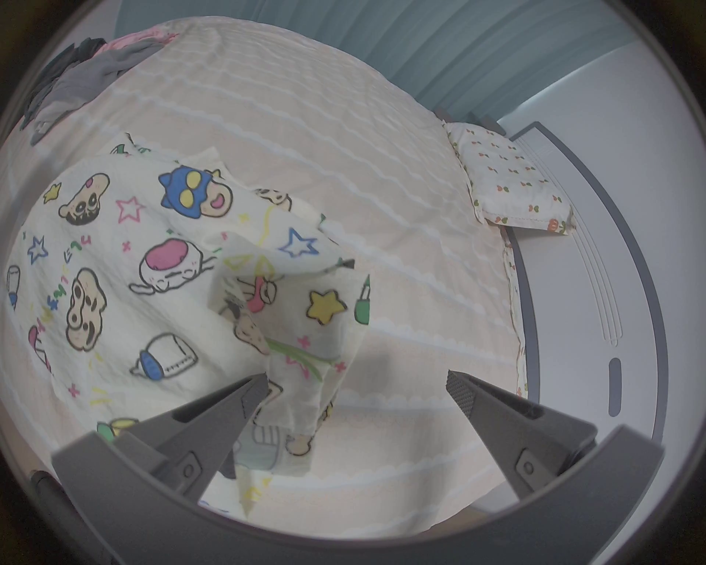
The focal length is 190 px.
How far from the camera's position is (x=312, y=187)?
7.68 inches

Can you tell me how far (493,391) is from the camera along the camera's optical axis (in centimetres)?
5.8

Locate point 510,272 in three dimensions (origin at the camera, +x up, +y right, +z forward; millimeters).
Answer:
(37, 515, 512)

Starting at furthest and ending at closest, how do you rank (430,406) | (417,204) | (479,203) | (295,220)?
(479,203)
(417,204)
(430,406)
(295,220)

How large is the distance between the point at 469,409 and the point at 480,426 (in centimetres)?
1.0

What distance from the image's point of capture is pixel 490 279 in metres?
0.377

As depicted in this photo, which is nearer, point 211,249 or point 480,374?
point 211,249

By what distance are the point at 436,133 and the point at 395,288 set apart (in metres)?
0.749

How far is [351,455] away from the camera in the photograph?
13.4cm

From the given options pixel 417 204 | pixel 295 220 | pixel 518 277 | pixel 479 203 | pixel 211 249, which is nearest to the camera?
pixel 211 249

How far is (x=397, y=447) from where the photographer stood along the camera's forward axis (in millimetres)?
157

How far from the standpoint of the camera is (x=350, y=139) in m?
0.268

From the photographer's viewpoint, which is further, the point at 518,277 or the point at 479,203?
the point at 518,277

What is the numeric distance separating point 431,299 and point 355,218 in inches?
5.59

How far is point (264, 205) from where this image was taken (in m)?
0.122

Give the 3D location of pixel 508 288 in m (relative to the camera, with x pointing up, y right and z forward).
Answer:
(-0.013, 0.444, 0.451)

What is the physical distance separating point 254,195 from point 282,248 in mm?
48

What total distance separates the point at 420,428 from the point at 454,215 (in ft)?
1.253

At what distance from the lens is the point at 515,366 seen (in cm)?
35.2

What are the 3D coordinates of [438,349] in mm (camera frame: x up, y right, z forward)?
(-84, 109, 224)

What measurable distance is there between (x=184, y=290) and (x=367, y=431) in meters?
0.182

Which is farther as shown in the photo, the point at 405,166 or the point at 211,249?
the point at 405,166

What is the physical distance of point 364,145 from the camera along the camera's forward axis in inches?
11.10
